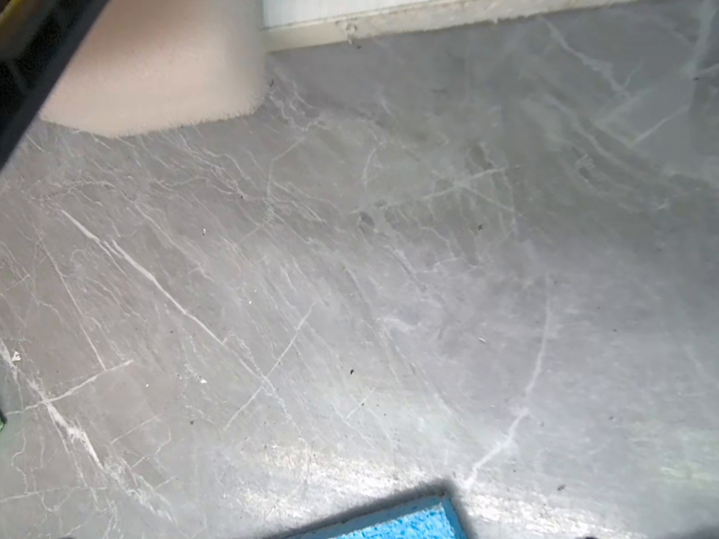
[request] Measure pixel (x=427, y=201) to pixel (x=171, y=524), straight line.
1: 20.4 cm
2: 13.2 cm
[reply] 1: 20.4 cm
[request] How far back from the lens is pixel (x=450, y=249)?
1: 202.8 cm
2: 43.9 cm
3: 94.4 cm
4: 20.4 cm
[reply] 4: 20.4 cm
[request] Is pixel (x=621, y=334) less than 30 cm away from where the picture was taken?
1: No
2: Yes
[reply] 2: Yes
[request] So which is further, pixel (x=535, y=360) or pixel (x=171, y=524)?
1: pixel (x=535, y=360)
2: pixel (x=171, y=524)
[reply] 2: pixel (x=171, y=524)
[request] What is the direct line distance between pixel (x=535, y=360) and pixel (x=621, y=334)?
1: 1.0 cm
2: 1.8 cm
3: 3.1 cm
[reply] 3: 3.1 cm
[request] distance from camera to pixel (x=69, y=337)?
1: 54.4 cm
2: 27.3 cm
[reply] 2: 27.3 cm
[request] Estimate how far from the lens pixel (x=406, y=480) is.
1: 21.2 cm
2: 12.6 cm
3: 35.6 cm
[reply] 1: 21.2 cm
